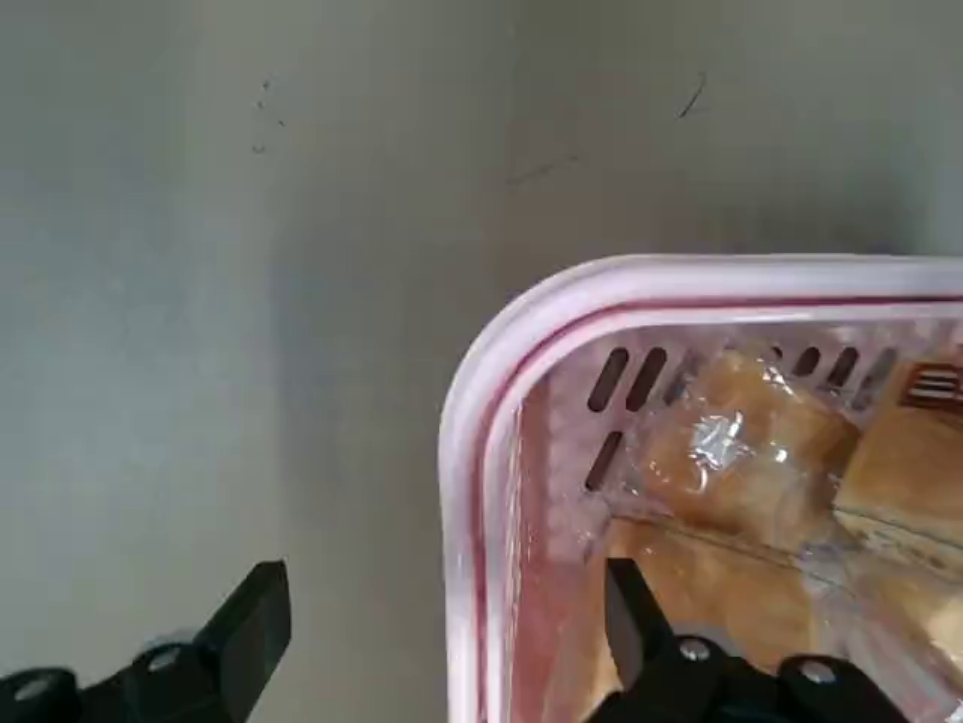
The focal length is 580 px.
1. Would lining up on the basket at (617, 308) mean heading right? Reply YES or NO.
YES
